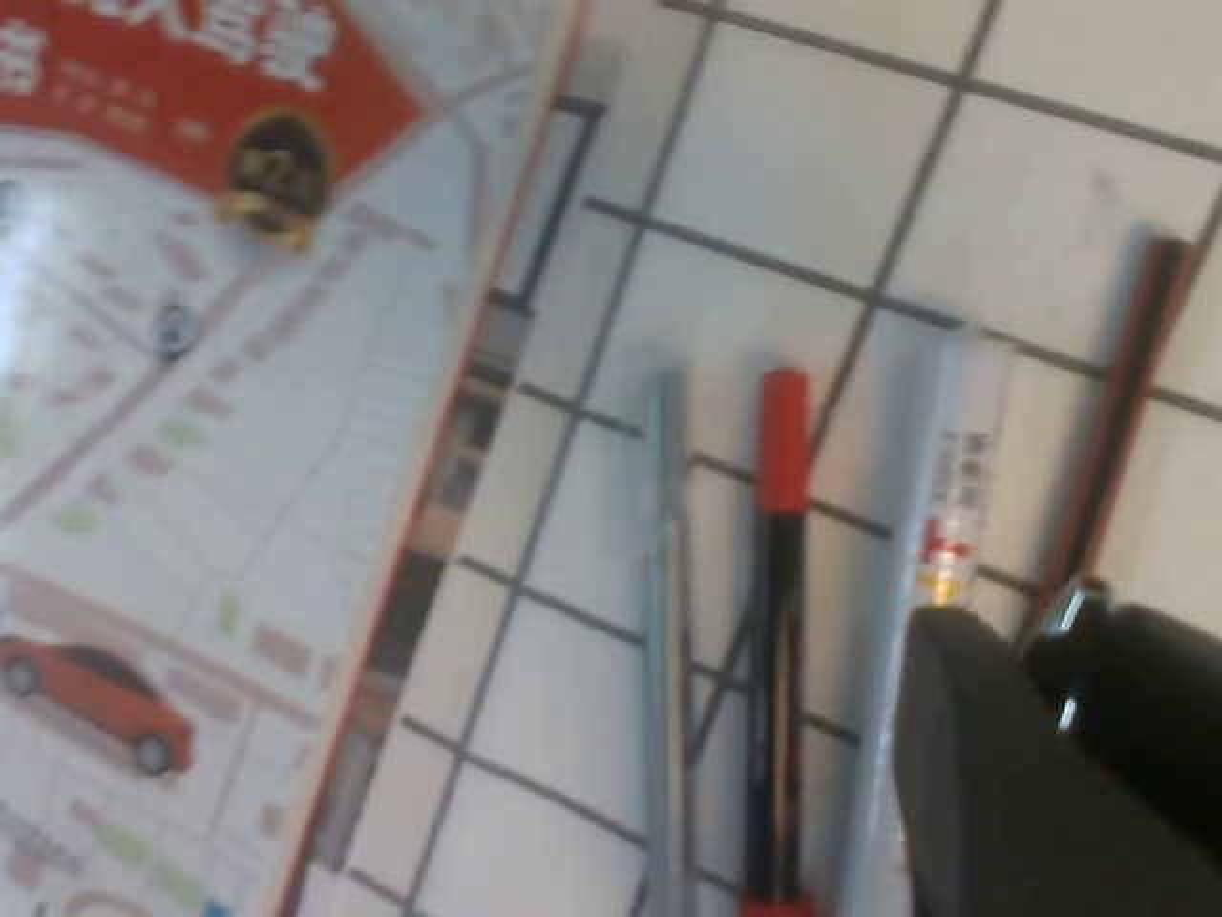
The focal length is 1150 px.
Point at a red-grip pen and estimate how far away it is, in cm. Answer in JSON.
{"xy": [774, 702], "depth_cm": 22.0}
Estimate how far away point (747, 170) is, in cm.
22.0
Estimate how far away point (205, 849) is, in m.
0.256
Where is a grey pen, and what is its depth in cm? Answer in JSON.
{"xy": [669, 702], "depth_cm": 23.0}
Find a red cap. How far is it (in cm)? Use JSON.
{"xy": [783, 396], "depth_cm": 21.4}
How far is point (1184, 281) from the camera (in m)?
0.196
